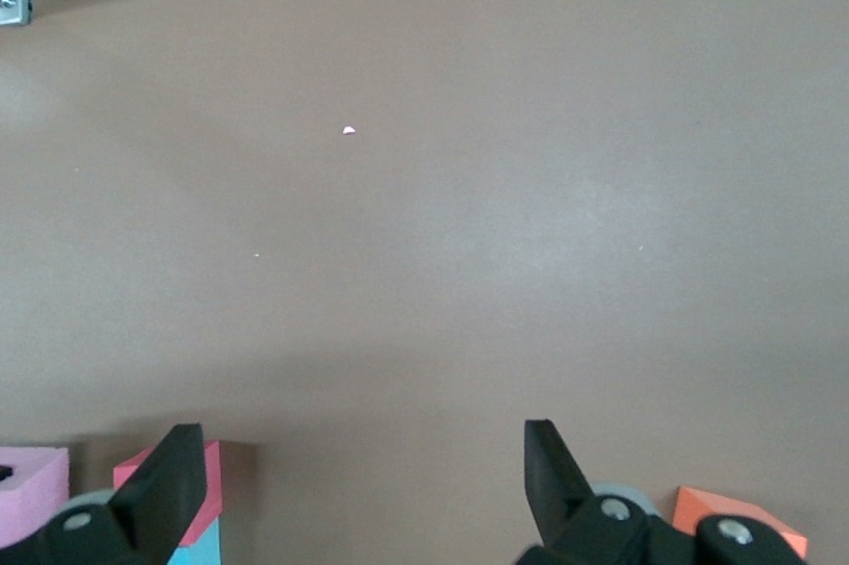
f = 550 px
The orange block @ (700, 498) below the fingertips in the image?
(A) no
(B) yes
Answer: B
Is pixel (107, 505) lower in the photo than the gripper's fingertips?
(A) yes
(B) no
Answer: A
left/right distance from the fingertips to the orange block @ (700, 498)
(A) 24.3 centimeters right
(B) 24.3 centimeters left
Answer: A
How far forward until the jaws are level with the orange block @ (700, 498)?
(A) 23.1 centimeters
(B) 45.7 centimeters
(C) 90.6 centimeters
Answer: A
